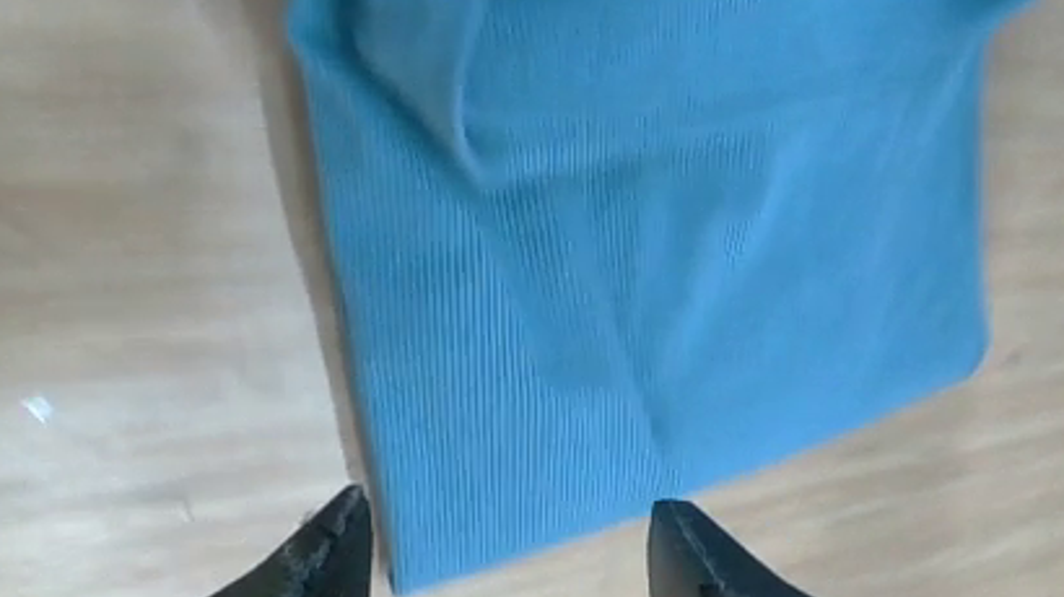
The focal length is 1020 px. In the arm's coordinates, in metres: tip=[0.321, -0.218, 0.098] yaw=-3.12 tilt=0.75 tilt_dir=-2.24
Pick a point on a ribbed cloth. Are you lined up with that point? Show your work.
Ribbed cloth: at (644, 19)
Going straight down, the gripper lands at: (308, 351)
Offset right in the image ≈ 0.060 m
Offset up in the image ≈ 0.069 m
Image right, in the arm's axes = (cos(yaw), sin(yaw)) = (cos(-3.12), sin(-3.12)) = (-1.000, -0.022)
Image up, in the arm's axes = (-sin(yaw), cos(yaw)) = (0.022, -1.000)
Move = offset right × image right + offset up × image up = 0.060 × (-1.000, -0.022) + 0.069 × (0.022, -1.000) = (-0.058, -0.070) m
Goal = tip + move = (0.321, -0.218) + (-0.058, -0.070) = (0.263, -0.288) m
Length of the move = √((-0.058)² + (-0.070)²) = 0.091 m
Lined up (within 0.02 m)? 0.091 ≥ 0.02, so no
